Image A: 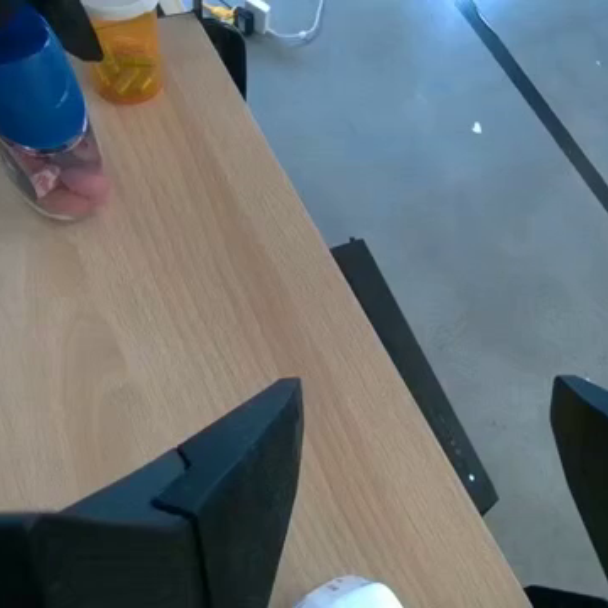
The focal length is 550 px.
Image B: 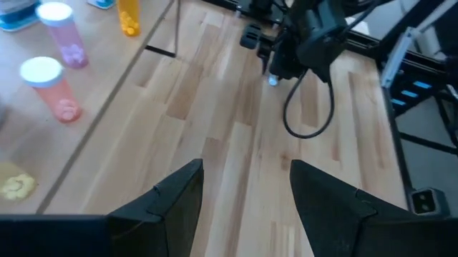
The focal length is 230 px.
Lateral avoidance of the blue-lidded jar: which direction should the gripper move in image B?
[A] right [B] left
A
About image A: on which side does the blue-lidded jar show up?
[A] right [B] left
B
